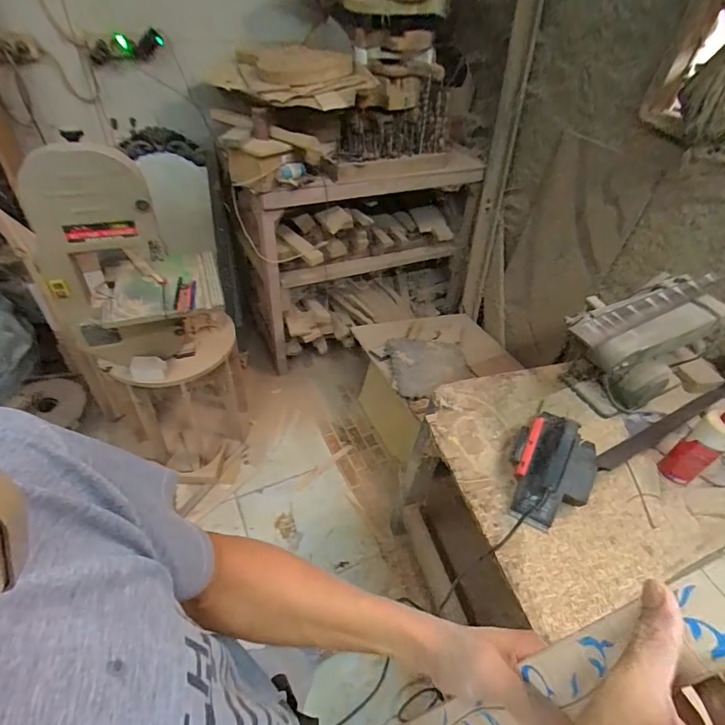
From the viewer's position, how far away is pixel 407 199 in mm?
1660

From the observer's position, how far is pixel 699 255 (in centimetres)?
121.4

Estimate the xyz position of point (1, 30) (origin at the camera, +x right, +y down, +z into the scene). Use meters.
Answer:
(-0.984, -0.906, 1.147)

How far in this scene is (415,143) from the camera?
163.2 centimetres

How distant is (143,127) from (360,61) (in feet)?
2.49

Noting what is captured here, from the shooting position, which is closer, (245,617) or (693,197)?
(245,617)

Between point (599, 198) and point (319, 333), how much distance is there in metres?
1.12

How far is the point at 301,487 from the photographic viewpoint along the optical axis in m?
1.55

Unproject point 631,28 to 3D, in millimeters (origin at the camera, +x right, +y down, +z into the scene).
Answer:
(757, -940, 1184)

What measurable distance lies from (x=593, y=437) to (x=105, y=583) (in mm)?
995

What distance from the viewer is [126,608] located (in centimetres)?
21.2

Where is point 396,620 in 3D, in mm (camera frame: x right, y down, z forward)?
(30, 226, 368)

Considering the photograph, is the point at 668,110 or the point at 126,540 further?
the point at 668,110

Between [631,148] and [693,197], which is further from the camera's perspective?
[631,148]

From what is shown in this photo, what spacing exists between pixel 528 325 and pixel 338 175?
0.95m

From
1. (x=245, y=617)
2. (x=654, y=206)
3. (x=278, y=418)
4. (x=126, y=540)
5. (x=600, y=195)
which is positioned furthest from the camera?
(x=278, y=418)

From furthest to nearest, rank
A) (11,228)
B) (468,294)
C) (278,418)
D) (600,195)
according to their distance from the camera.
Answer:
1. (468,294)
2. (278,418)
3. (600,195)
4. (11,228)

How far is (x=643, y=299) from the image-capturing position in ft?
2.94

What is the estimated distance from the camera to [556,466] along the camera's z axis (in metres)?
0.76

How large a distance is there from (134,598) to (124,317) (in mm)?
965

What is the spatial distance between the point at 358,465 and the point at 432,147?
1285 mm

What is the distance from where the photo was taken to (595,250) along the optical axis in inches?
57.78

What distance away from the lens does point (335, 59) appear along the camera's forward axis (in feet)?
4.12
